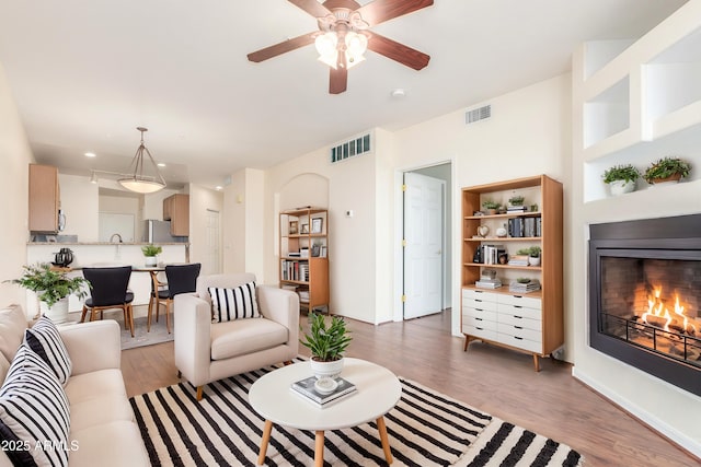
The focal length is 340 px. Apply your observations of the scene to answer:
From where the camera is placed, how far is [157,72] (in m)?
3.05

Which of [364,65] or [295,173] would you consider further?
[295,173]

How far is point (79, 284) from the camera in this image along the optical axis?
10.5ft

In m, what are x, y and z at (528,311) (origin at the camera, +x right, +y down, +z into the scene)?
(1.56, 0.68, 2.97)

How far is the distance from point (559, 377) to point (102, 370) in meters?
3.28

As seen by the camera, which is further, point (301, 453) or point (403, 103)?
point (403, 103)

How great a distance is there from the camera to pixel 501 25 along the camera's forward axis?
2.46 meters

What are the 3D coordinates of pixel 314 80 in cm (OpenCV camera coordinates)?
(-34, -148, 327)

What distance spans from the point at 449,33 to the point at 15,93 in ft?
13.9

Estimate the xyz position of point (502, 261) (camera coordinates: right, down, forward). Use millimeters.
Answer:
(1541, 289, 3436)

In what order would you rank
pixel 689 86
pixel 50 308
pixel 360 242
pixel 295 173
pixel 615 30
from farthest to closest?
pixel 295 173, pixel 360 242, pixel 50 308, pixel 615 30, pixel 689 86

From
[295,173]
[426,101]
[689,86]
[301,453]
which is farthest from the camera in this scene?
[295,173]

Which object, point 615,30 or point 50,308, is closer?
point 615,30

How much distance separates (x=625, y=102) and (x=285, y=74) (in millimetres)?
2828

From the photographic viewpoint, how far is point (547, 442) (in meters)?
1.88

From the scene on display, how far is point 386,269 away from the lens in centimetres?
468

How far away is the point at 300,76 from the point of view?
3174mm

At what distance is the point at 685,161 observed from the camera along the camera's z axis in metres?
2.19

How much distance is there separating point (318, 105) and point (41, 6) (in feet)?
7.69

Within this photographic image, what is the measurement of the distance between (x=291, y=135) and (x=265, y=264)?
10.0 feet

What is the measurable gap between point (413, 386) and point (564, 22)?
290cm

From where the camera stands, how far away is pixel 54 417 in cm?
115

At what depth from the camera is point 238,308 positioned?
2916 millimetres
